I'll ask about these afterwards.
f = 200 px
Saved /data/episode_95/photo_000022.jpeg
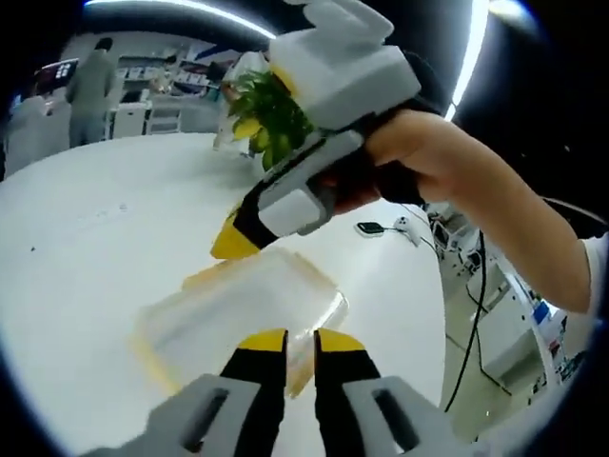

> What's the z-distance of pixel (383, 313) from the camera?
about 29.3 cm
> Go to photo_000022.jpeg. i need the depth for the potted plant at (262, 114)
about 36.2 cm
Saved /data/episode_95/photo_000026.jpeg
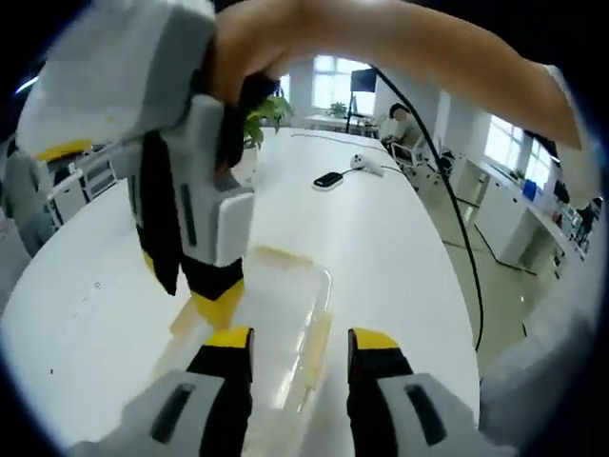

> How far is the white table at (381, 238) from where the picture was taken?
about 34.9 cm
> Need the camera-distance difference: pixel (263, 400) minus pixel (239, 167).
about -27.5 cm
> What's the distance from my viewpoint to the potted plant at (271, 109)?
about 38.4 cm
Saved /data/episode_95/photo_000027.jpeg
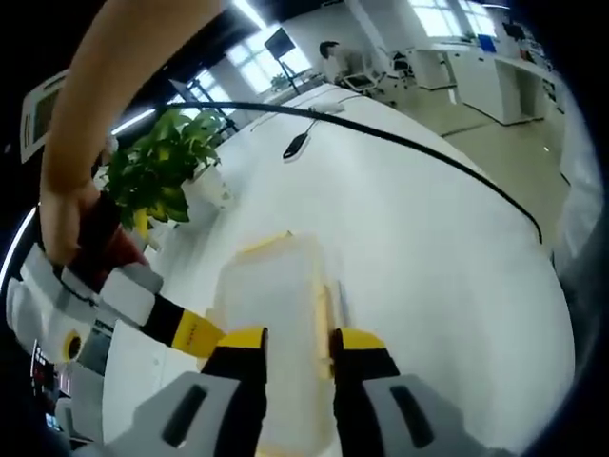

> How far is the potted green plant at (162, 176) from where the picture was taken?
about 33.3 cm
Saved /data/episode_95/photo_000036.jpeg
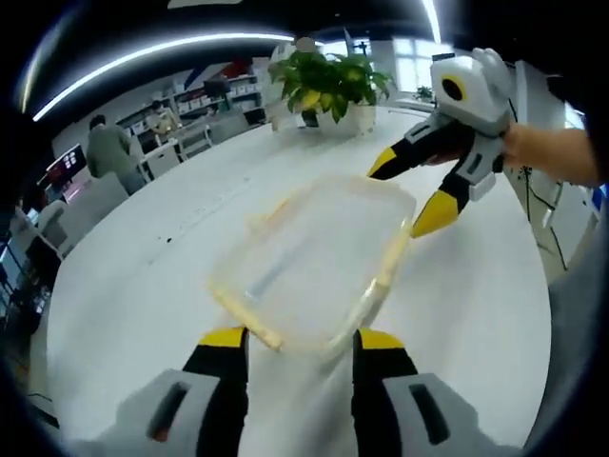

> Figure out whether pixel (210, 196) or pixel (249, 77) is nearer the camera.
pixel (210, 196)
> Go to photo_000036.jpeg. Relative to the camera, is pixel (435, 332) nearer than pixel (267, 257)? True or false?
true
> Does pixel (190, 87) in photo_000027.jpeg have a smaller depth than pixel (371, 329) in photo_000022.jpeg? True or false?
false
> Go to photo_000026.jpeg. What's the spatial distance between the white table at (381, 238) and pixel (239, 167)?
about 33.3 cm
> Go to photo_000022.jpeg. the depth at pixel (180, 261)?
about 23.1 cm
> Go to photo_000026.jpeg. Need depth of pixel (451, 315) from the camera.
about 21.2 cm
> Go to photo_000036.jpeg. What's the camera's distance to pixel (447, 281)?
about 16.6 cm
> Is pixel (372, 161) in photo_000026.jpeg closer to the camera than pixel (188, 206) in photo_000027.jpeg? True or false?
false
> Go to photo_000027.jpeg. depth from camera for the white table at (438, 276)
about 14.9 cm
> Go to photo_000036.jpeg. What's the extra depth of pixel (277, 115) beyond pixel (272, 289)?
about 54.1 cm
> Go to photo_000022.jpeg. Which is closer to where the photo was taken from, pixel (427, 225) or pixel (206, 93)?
pixel (427, 225)
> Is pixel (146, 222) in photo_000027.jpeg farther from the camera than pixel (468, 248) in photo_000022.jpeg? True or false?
false
